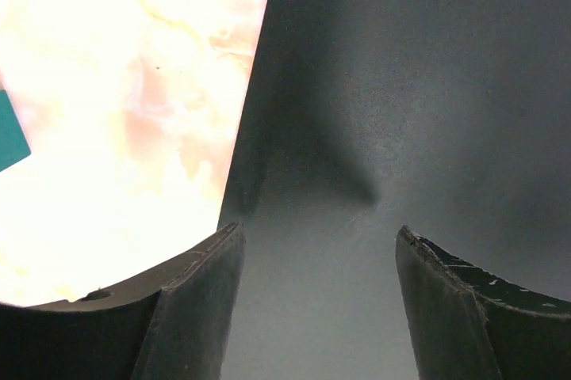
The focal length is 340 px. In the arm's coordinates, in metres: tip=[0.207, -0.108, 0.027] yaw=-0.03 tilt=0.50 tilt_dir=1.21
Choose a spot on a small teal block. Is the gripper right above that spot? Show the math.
Small teal block: pixel (1, 146)
Where the gripper would land: (312, 221)
Gap right in the image ≈ -0.111 m
Gap up in the image ≈ 0.044 m
Image right, in the arm's axes = (cos(yaw), sin(yaw)) = (cos(-0.03), sin(-0.03)) = (1.000, -0.030)
Image up, in the arm's axes = (-sin(yaw), cos(yaw)) = (0.030, 1.000)
Move = gap right * image right + gap up * image up = -0.111 * (1.000, -0.030) + 0.044 * (0.030, 1.000) = (-0.110, 0.047) m
Target = tip + move = (0.207, -0.108) + (-0.110, 0.047) = (0.097, -0.061) m
Length of the move = sqrt((-0.110)^2 + 0.047^2) = 0.120 m
Lined up (within 0.02 m)? 0.120 >= 0.02, so no
